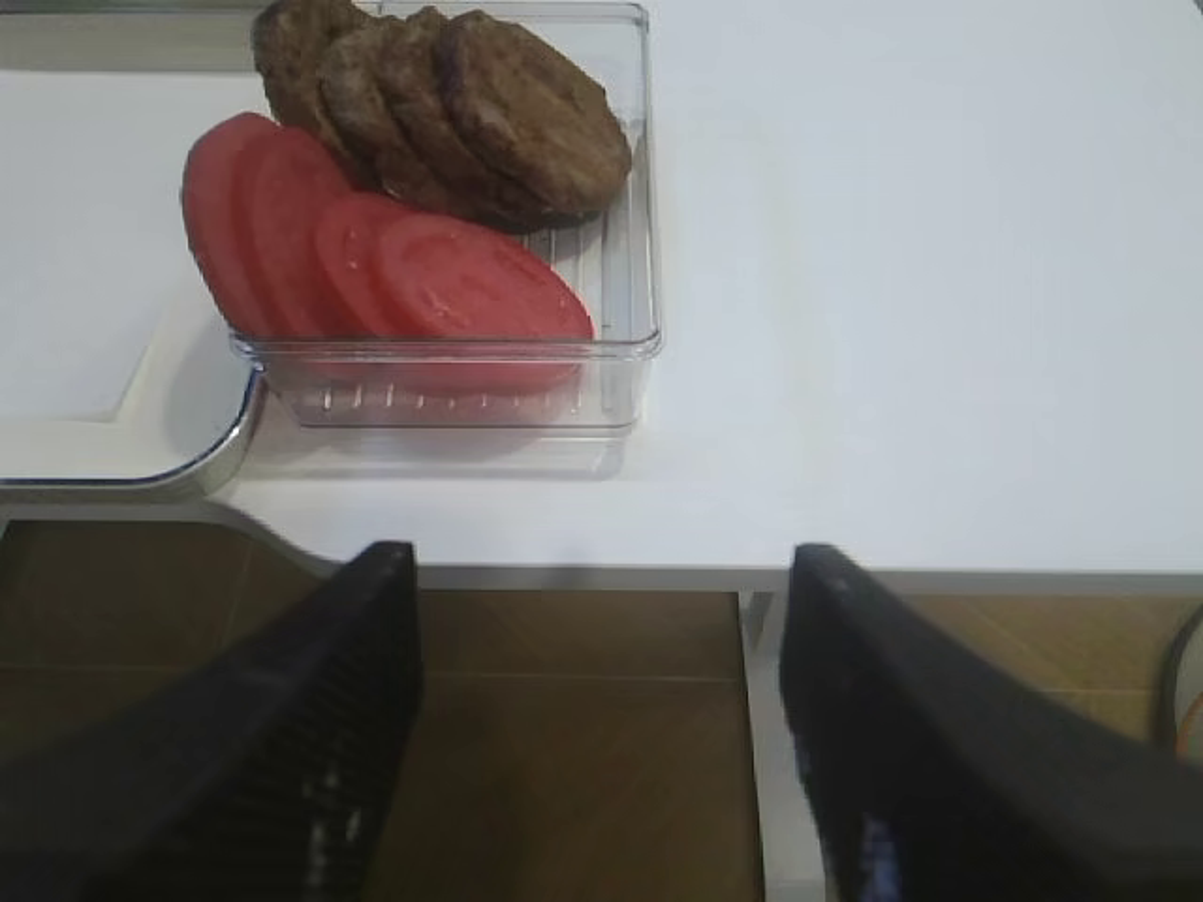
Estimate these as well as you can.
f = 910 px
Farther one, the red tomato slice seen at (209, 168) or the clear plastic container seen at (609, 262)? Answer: the clear plastic container
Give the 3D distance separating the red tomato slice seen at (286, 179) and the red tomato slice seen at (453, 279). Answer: 61mm
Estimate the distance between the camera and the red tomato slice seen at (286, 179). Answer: 297mm
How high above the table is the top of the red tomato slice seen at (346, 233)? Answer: 55mm
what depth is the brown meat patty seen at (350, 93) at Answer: 330mm
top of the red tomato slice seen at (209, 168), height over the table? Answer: 84mm
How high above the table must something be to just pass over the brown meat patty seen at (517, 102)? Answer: 66mm
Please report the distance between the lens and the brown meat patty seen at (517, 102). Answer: 351mm
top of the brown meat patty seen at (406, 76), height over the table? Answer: 65mm
